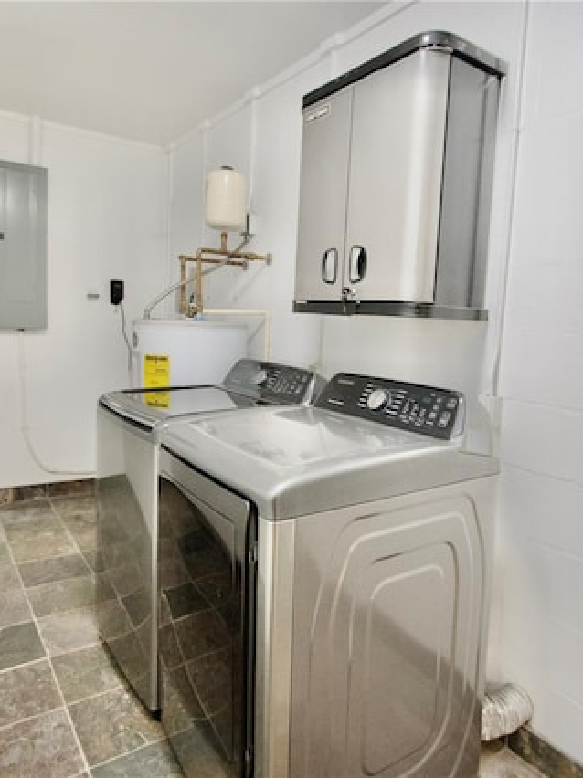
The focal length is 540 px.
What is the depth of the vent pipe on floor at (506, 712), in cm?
148.1
